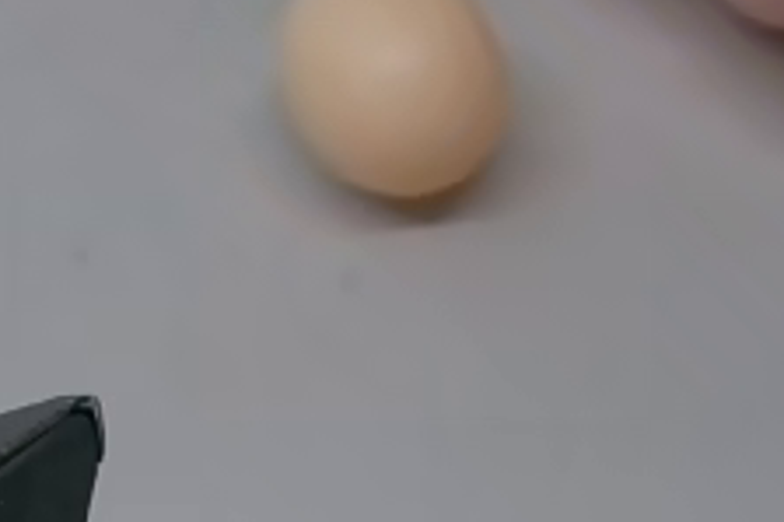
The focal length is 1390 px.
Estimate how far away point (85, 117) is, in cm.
25.5
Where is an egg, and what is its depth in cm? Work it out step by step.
Pixel: (397, 85)
Opposite edges: (285, 77), (505, 77)
Span in the image = 505 - 285 = 220 px
Actual span: about 3.6 cm
Distance = focal length * actual span / span in the image = 1390 * 3.6 / 220 = 22.7 cm
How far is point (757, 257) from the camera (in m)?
0.234
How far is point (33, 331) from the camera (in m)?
0.227
